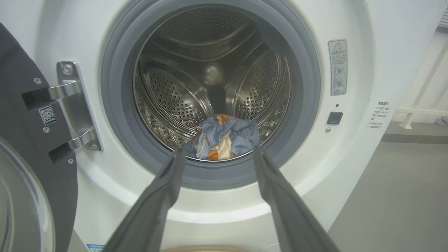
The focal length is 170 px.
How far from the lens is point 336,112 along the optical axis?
27.1 cm

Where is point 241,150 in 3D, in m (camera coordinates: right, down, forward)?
(0.046, 0.068, 0.419)

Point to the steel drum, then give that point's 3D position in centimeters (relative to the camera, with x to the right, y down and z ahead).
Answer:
(213, 75), at (-3.2, -15.5, 55.3)

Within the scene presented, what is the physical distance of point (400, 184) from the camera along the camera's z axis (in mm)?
796

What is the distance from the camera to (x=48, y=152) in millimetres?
193

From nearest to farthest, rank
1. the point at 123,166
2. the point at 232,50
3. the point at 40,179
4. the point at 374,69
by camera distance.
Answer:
the point at 40,179 < the point at 374,69 < the point at 123,166 < the point at 232,50

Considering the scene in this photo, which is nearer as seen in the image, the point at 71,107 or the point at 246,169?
the point at 71,107

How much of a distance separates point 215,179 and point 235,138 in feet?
0.437

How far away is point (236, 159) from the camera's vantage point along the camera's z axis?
15.67 inches

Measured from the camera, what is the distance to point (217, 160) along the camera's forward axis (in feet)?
1.305

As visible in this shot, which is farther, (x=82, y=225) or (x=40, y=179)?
(x=82, y=225)

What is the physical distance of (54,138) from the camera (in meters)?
0.195

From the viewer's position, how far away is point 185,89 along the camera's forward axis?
53.7cm

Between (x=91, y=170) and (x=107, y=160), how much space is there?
0.032 m

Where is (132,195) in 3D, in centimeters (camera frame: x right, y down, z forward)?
(-16.9, 13.7, 31.3)

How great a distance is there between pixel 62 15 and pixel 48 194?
209mm

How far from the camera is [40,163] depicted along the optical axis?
0.583ft

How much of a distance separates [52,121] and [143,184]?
0.559 feet
